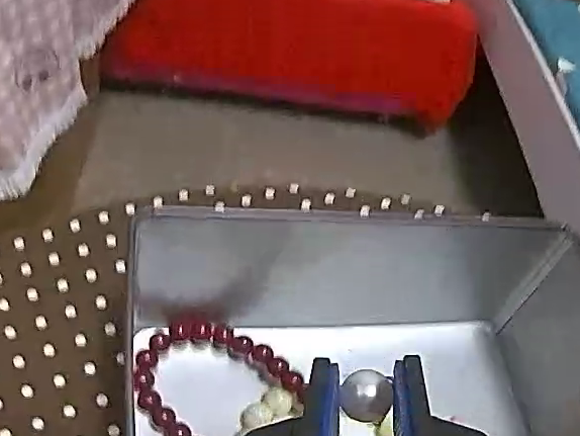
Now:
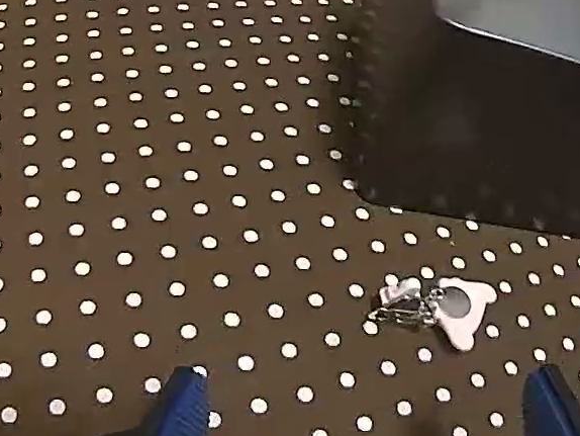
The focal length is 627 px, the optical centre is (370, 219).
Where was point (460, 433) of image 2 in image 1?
out of view
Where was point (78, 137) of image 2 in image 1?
out of view
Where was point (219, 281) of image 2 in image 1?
out of view
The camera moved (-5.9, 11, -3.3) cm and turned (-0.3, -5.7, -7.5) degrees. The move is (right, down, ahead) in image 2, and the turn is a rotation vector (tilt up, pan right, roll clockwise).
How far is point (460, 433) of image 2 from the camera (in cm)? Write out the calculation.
Same point in image 1: out of view, so can't triangulate
Estimated depth ≈ 15.6 cm
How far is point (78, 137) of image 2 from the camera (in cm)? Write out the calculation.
Same point in image 1: out of view, so can't triangulate
Estimated depth ≈ 17.5 cm
